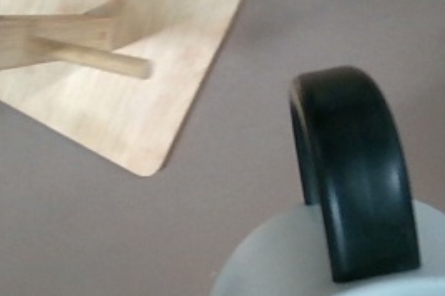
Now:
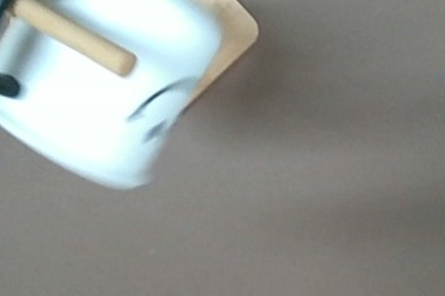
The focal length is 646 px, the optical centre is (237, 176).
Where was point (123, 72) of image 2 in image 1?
moved
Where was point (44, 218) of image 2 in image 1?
[87, 276]
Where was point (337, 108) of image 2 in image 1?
[368, 42]
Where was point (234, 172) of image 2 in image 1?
[273, 157]
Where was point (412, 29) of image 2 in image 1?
out of view
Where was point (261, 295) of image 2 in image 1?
hidden
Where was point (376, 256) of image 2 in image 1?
out of view
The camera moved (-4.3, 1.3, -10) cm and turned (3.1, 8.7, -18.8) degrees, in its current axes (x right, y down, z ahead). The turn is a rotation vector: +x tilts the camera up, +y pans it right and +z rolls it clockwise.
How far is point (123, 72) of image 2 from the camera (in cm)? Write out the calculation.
In image 1: it moved, so can't triangulate
Estimated depth ≈ 23.0 cm
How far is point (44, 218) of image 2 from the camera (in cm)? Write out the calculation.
In image 1: (87, 276)
Lens distortion: small
Corrected for the turn = (87, 276) rotated by (-3.1, -8.7, 18.8) degrees = (-53, 244)
Shift in x = -53 − 44 = -97 px
Pixels from centre = -53 − 237 = -290 px
Depth = (focal length × move right − pixels from centre × move ahead) / shift = (646 × (-4.3) − (-290) × (-10)) / (-97) = (-2777.8 − 2900) / (-97) = -5677.8 / (-97) = 58.5 cm
